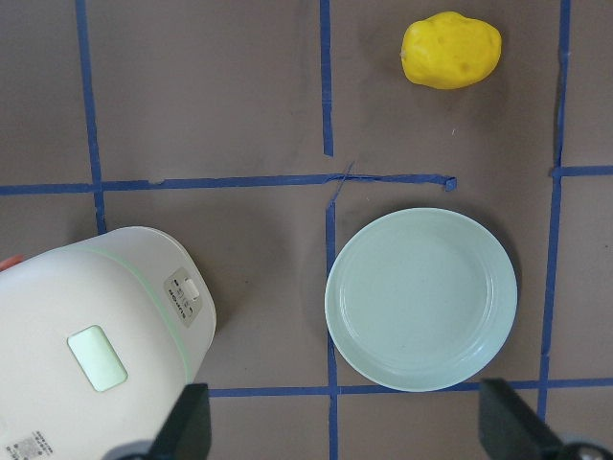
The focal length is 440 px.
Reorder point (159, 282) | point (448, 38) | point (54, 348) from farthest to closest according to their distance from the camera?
point (448, 38) > point (159, 282) > point (54, 348)

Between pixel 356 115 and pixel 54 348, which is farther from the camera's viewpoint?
pixel 356 115

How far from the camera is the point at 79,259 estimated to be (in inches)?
12.32

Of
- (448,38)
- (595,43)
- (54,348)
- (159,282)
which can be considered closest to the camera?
(54,348)

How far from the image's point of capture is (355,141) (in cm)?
46.0

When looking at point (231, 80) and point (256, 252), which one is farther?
point (256, 252)

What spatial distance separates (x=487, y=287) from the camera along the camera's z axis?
0.47 m

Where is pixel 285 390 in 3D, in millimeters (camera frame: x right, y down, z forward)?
(-30, 188, 508)

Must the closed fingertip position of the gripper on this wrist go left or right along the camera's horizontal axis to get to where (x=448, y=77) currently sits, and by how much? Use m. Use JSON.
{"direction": "right", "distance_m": 0.114}

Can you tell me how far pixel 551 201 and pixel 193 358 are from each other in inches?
15.35

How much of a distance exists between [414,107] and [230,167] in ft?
0.66

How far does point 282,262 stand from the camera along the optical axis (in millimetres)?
482

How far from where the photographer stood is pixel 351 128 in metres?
0.46

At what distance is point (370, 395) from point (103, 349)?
1.024ft

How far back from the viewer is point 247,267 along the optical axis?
48.3 centimetres

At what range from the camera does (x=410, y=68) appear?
414 mm

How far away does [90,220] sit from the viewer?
18.70 inches

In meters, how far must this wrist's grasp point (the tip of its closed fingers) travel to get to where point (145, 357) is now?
0.20

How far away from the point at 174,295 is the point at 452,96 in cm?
33.0

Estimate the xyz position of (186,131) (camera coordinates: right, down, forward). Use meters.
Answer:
(-0.131, -0.099, 0.459)

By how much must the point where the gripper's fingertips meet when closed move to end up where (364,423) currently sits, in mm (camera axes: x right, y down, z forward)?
(50, 167, 353)

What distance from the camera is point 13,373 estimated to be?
0.995 ft

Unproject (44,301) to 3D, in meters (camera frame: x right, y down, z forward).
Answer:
(-0.182, 0.051, 0.300)

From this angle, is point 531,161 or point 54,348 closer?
point 54,348

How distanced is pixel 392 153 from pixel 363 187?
46 millimetres

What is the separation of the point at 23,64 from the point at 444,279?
19.32 inches

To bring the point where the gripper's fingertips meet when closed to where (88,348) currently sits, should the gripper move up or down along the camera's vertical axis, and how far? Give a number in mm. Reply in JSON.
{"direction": "down", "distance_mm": 23}
